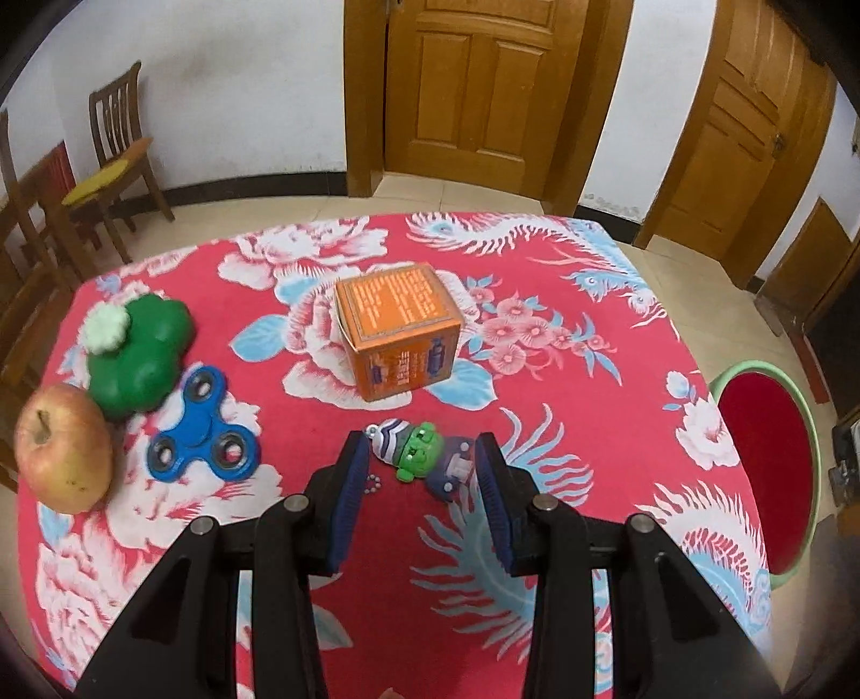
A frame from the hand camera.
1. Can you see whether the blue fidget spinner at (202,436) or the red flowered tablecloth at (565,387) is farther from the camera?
The red flowered tablecloth is further.
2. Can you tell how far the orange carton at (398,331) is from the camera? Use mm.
I'd say 134 mm.
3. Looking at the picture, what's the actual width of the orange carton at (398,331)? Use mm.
Something like 51 mm.
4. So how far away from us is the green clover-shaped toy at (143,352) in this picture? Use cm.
Close to 14.2 cm.
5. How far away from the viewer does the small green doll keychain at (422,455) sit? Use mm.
132 mm, roughly.
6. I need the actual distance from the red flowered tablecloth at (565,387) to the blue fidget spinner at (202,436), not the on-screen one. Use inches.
Roughly 7.7 in in a straight line.
